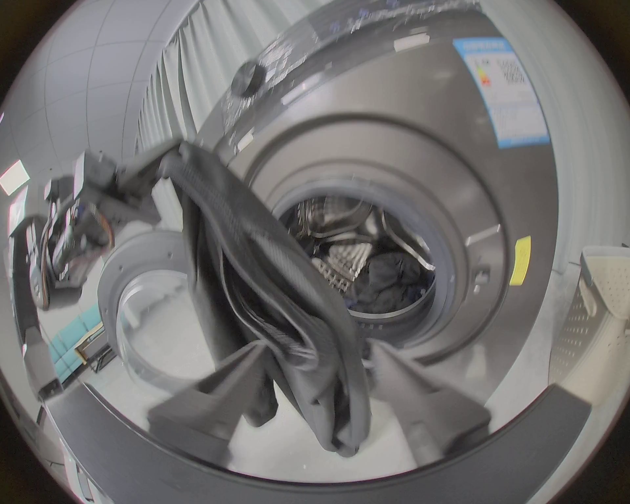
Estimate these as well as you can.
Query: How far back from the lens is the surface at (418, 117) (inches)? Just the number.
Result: 4.5
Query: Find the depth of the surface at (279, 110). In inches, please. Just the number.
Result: 6.7
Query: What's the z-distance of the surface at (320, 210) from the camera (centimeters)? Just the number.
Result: 57.0
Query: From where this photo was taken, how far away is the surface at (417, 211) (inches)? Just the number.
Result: 6.3
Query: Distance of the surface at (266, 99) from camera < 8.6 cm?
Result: No
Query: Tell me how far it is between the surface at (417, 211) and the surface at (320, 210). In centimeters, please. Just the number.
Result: 43.1
